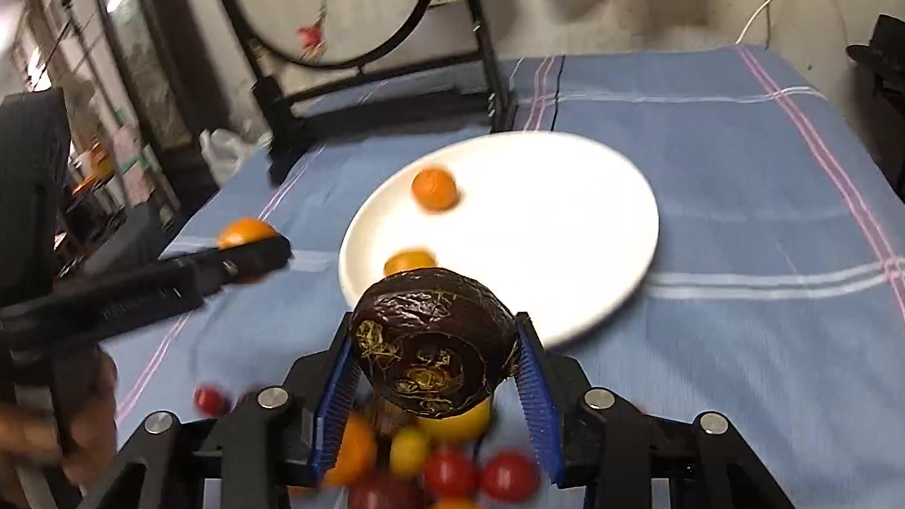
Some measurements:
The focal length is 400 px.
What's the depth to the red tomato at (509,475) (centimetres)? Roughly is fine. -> 17 centimetres
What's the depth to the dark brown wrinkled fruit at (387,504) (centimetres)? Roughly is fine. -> 16 centimetres
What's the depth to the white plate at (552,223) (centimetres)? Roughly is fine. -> 33 centimetres
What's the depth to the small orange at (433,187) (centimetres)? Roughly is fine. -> 37 centimetres
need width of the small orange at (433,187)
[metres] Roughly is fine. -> 0.04 metres
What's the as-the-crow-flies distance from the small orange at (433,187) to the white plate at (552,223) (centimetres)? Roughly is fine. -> 11 centimetres
